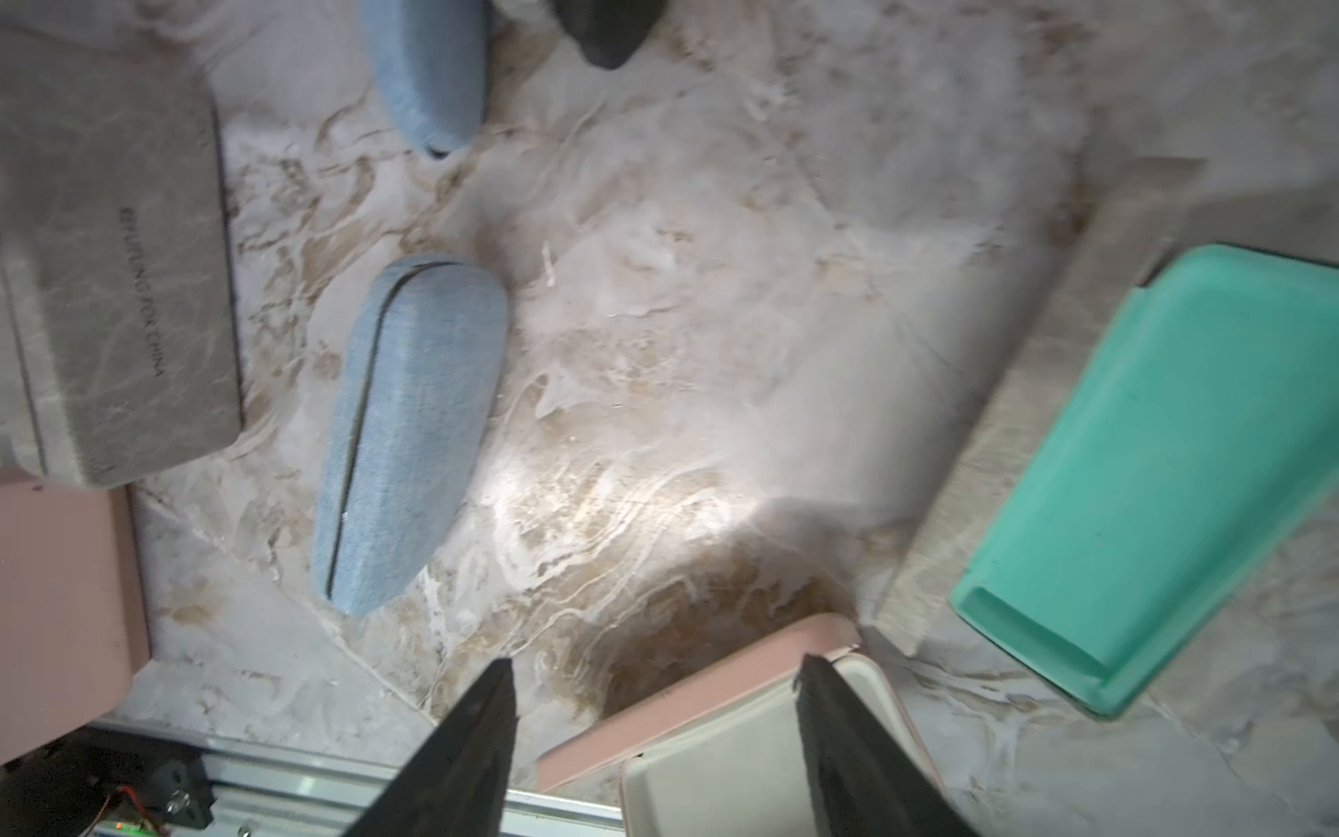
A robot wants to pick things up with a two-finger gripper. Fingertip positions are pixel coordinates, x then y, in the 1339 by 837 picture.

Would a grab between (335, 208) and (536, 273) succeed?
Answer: No

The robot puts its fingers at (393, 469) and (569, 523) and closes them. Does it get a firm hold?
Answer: No

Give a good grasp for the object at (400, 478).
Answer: [[330, 400], [509, 460]]

